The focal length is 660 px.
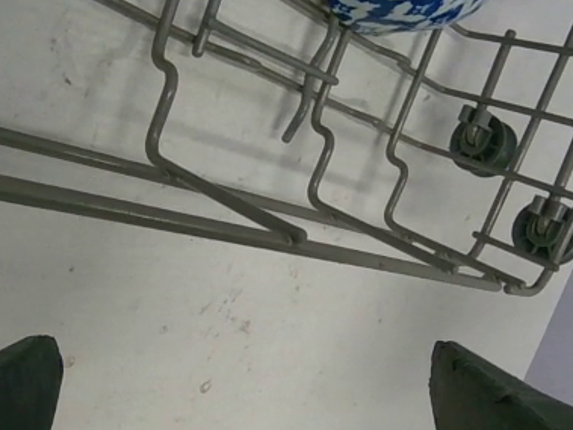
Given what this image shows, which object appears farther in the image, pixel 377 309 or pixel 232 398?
pixel 377 309

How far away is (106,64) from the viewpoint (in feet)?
0.711

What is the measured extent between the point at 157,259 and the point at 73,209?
0.044 m

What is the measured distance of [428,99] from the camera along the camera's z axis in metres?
0.348

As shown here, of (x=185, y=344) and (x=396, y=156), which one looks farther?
(x=396, y=156)

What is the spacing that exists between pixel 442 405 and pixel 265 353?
197 millimetres

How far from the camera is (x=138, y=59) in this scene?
0.224 metres

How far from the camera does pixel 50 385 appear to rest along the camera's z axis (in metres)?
0.138

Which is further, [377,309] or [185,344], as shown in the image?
[377,309]

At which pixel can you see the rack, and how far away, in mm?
[233, 209], 270 mm

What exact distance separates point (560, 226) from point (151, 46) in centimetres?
19.2

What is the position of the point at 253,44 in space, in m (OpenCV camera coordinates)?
(-0.013, -0.063, 0.250)

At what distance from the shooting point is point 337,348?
14.61 inches

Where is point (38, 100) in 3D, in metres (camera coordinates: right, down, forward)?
(-0.077, -0.035, 0.205)

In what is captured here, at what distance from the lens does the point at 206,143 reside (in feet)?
0.839

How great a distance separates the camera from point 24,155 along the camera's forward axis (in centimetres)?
20.7

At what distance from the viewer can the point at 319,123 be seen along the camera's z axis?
0.290 m

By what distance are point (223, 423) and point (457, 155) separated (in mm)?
178
